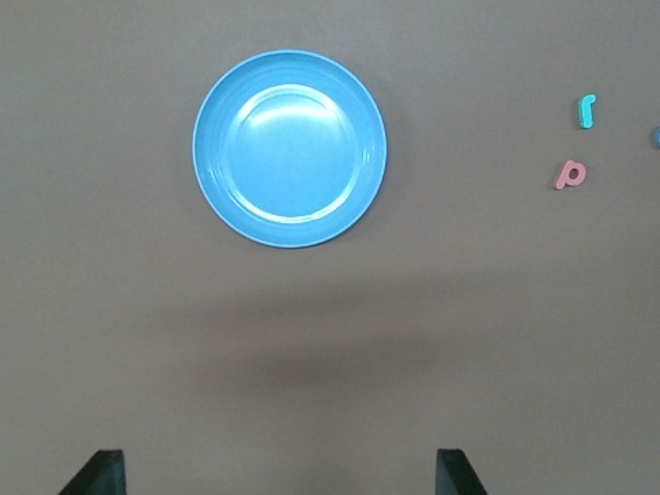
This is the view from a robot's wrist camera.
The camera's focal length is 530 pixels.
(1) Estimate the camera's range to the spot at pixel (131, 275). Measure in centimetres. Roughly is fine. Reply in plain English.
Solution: Depth: 59 centimeters.
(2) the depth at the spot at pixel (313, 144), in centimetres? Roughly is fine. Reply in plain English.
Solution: The spot at pixel (313, 144) sits about 56 centimeters away.
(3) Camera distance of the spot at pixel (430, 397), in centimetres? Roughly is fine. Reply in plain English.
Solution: That's 61 centimeters.
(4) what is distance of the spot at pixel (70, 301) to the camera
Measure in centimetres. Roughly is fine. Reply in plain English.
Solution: The camera is 59 centimeters from the spot at pixel (70, 301).
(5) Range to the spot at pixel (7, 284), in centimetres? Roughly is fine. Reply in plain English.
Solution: Somewhere near 59 centimeters.
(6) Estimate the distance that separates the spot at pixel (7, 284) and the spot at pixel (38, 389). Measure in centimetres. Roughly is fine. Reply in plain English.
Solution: Estimated: 13 centimeters.
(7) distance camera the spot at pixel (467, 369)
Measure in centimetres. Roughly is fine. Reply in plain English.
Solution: Looks like 61 centimeters.
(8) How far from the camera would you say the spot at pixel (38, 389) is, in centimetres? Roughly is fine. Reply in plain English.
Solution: Depth: 61 centimeters.
